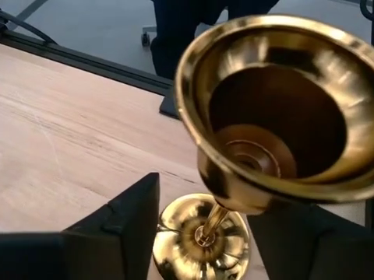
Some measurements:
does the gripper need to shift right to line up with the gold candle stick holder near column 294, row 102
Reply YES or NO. YES
